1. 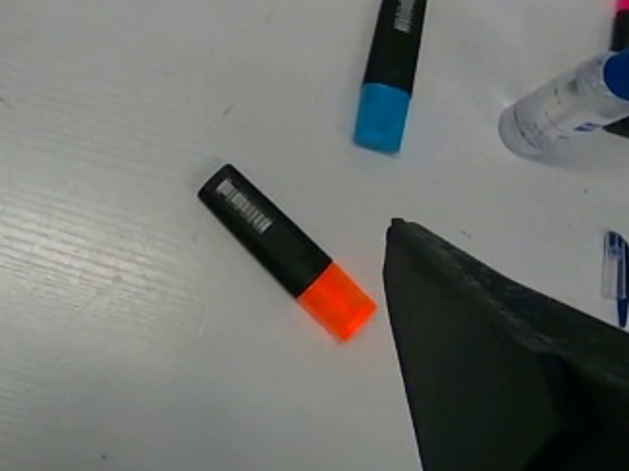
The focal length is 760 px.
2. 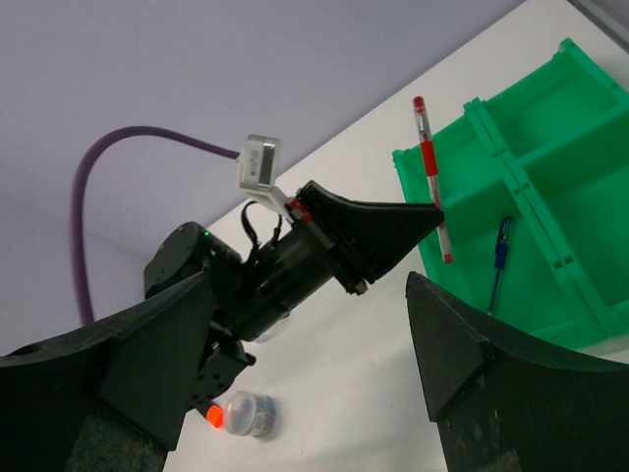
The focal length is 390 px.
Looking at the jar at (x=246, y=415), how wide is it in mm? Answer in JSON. {"estimate_mm": 75}
